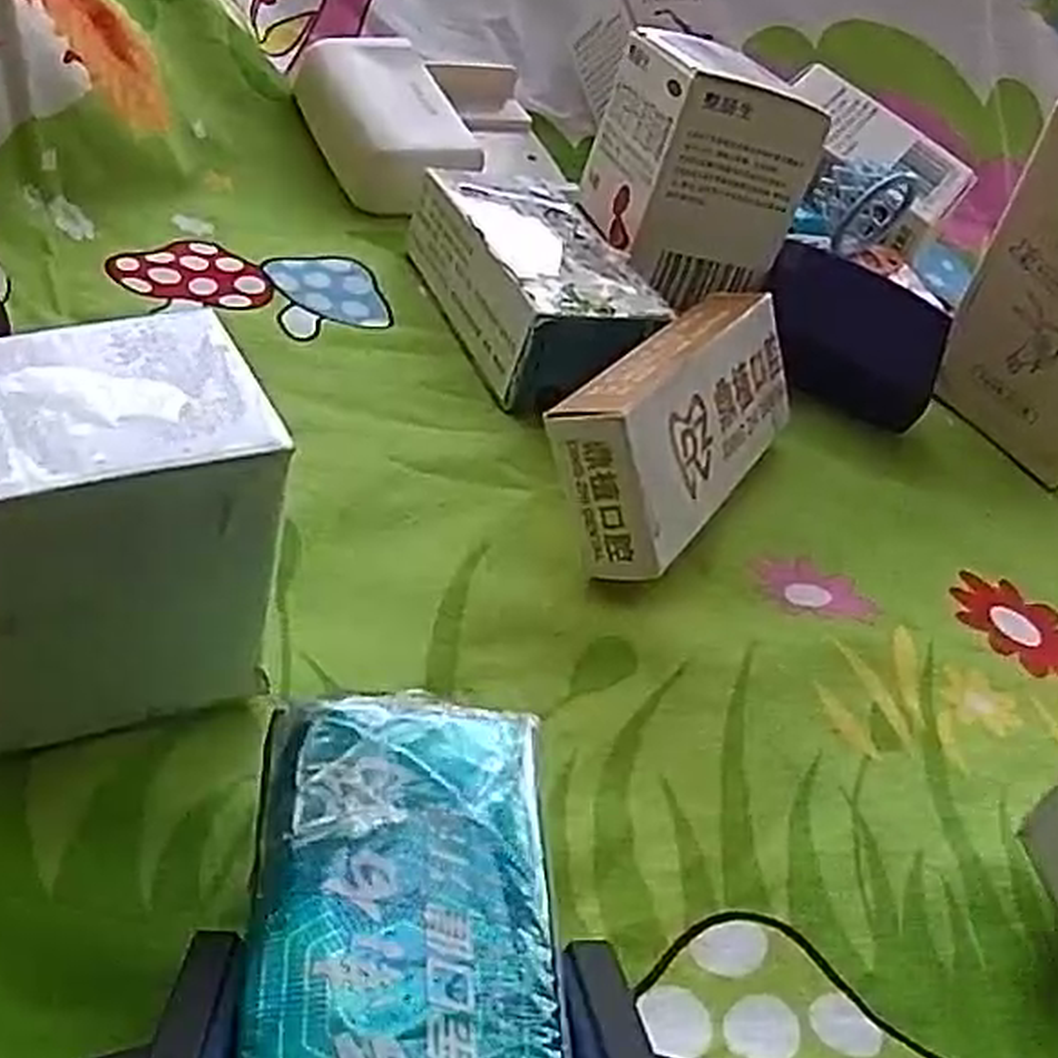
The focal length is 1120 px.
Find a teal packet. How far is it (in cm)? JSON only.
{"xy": [403, 1057], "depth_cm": 9.5}
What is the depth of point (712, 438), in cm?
20.0
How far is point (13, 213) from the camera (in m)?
0.22
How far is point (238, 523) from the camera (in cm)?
13.2
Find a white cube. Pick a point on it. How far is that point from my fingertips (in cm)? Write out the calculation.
Where the fingertips would meet: pixel (394, 965), depth ≈ 13.1 cm
White cube: pixel (109, 510), depth ≈ 12.1 cm
Ahead = object depth - fingertip depth = 12.1 - 13.1 = -1.0 cm
Right of the fingertips ≈ -3.2 cm
Down from the fingertips ≈ -5.3 cm
Distance = √(ahead² + right² + down²) = √((-1.0)² + (-3.2)² + (-5.3)²) = 6.3 cm
